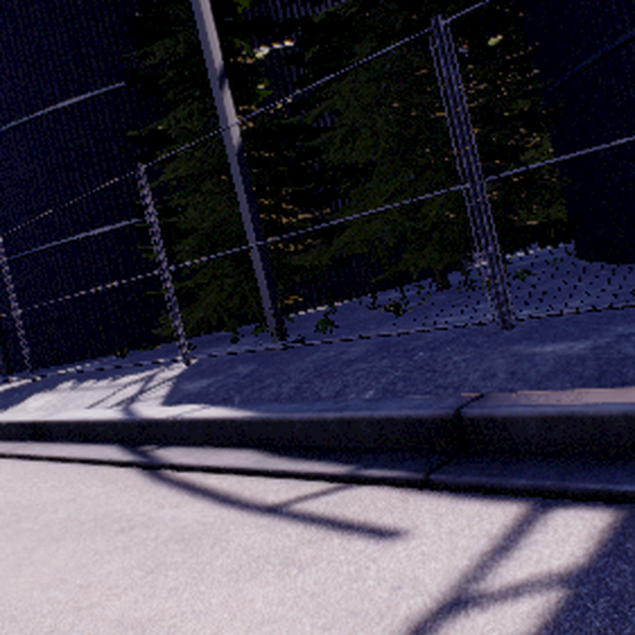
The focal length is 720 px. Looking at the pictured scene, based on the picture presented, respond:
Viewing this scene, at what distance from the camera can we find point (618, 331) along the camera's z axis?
243 inches

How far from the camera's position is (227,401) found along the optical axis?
787 centimetres

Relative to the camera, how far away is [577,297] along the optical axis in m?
8.73

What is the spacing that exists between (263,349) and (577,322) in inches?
166

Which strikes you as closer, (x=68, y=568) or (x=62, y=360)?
(x=68, y=568)

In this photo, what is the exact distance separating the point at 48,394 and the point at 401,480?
1015cm

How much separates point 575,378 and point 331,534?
8.68 feet

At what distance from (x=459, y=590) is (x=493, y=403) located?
4.86 feet

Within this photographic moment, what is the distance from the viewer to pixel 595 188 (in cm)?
1158

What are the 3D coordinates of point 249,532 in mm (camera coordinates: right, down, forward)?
(-357, 1068, 3614)

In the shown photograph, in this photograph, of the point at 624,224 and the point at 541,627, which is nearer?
the point at 541,627

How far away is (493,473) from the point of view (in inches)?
140

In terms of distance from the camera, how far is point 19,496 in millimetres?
5366

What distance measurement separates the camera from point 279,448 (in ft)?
15.9

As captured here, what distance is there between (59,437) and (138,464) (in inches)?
79.8

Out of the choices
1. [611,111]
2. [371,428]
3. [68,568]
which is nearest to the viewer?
[68,568]

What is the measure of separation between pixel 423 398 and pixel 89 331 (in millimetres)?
14158

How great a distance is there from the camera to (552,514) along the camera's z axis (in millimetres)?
3139

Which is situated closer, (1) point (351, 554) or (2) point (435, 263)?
(1) point (351, 554)

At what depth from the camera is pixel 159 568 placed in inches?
133

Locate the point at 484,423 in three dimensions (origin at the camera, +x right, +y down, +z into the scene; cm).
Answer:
(84, 55, 390)

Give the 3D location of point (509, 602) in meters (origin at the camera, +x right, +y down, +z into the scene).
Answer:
(0.61, 0.94, 2.50)

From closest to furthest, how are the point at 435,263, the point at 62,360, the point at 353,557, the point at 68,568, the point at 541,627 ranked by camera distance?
the point at 541,627 < the point at 353,557 < the point at 68,568 < the point at 435,263 < the point at 62,360
